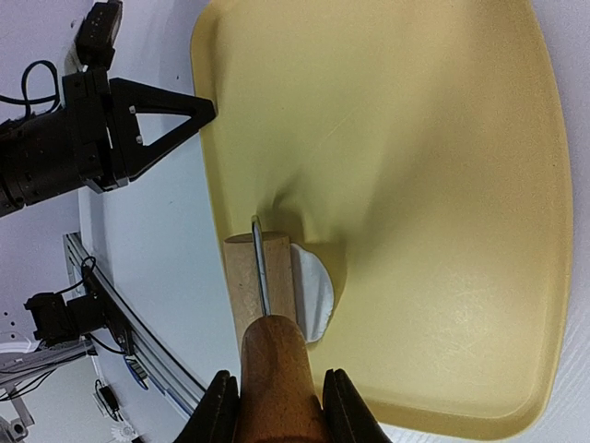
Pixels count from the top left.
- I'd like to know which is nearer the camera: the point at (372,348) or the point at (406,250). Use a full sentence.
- Between the point at (372,348) and the point at (406,250), the one more in the foreground is the point at (406,250).
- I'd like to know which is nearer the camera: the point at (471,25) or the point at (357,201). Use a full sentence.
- Between the point at (471,25) and the point at (357,201), the one more in the foreground is the point at (471,25).
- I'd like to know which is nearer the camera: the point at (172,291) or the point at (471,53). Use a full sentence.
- Between the point at (172,291) and the point at (471,53), the one more in the foreground is the point at (471,53).
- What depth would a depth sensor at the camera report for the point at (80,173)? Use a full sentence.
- The estimated depth of the point at (80,173) from the camera is 160 millimeters.
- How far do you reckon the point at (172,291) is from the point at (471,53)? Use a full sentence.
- The point at (172,291) and the point at (471,53) sit about 332 millimeters from each other.
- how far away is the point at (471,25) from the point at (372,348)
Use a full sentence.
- In the real scene, the point at (372,348) and the point at (471,25) are separated by 183 millimeters, point to point.
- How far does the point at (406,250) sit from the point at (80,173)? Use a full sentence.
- distance from the point at (80,173) to the point at (406,250) is roughly 189 millimeters
